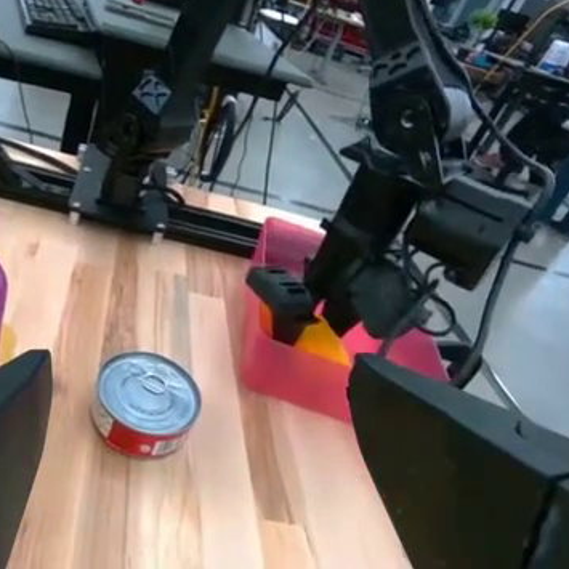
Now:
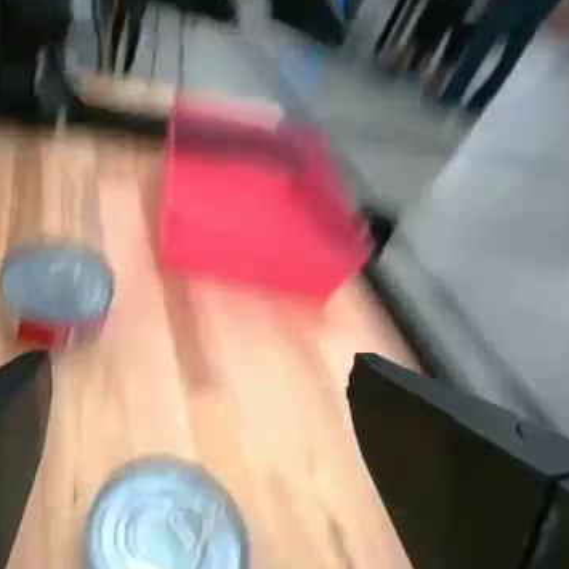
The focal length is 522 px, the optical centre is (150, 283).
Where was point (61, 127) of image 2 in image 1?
[158, 233]
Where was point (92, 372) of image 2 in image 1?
[171, 487]
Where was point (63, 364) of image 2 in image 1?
[145, 474]
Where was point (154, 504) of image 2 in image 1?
out of view
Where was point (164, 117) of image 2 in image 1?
[252, 233]
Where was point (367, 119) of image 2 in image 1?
hidden
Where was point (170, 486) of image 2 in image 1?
out of view
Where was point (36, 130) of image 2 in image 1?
[135, 234]
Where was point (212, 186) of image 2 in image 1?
hidden
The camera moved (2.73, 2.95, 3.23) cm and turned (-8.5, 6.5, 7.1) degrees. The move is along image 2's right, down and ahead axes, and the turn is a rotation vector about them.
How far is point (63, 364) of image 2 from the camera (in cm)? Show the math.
Same point in image 1: (145, 474)
Lens distortion: small
Without the rotation = (145, 474) rotated by (8.5, -6.5, -7.1) degrees = (105, 394)
Parallax in x = 105 - 63 = 42 px
Pixels from centre = 105 - 150 = -45 px
Depth = (focal length × move right - pixels from centre × move ahead) / parallax = (522 × 2.73 - (-45) × 3.23) / 42 = (1425.06 - (-145.35)) / 42 = 1570.41 / 42 = 37.4 cm
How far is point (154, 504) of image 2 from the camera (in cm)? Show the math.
Same point in image 1: out of view, so can't triangulate
Depth ≈ 27.9 cm
